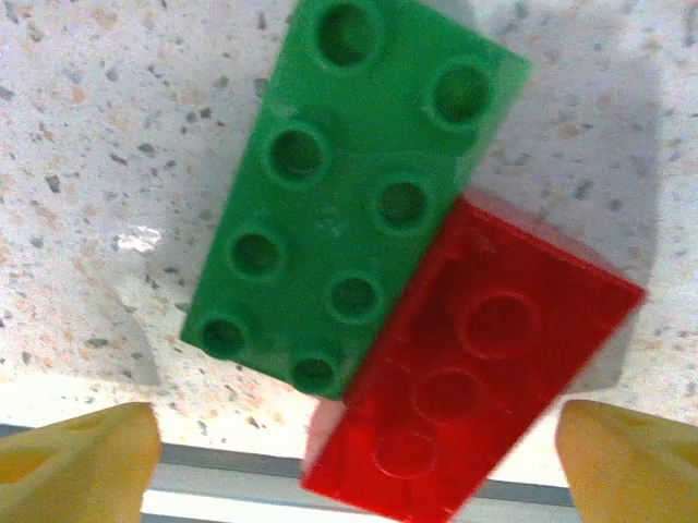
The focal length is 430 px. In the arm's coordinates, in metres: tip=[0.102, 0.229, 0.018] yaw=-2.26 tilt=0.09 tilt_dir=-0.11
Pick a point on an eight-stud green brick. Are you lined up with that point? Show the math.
Eight-stud green brick: at (349, 196)
Going straight down, the gripper lands at: (357, 424)
Gap right in the image ~ 0.000 m
Gap up in the image ~ 0.052 m
Image right, in the arm's axes = (cos(yaw), sin(yaw)) = (cos(-2.26), sin(-2.26)) = (-0.636, -0.772)
Image up, in the arm's axes = (-sin(yaw), cos(yaw)) = (0.772, -0.636)
Move = gap right * image right + gap up * image up = 0.000 * (-0.636, -0.772) + 0.052 * (0.772, -0.636) = (0.040, -0.033) m
Target = tip + move = (0.102, 0.229) + (0.040, -0.033) = (0.142, 0.196) m
Distance to move = sqrt(0.040**2 + (-0.033)**2) = 0.052 m
Lined up (within 0.02 m)? 0.052 >= 0.02, so no
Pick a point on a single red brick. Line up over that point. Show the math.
Single red brick: at (469, 372)
Going straight down, the gripper lands at: (357, 424)
Gap right in the image ~ 0.020 m
Gap up in the image ~ 0.021 m
Image right, in the arm's axes = (cos(yaw), sin(yaw)) = (cos(-2.26), sin(-2.26)) = (-0.636, -0.772)
Image up, in the arm's axes = (-sin(yaw), cos(yaw)) = (0.772, -0.636)
Move = gap right * image right + gap up * image up = 0.020 * (-0.636, -0.772) + 0.021 * (0.772, -0.636) = (0.003, -0.029) m
Target = tip + move = (0.102, 0.229) + (0.003, -0.029) = (0.105, 0.200) m
Distance to move = sqrt(0.003**2 + (-0.029)**2) = 0.029 m
Lined up before the move (within 0.02 m)? 0.029 >= 0.02, so no
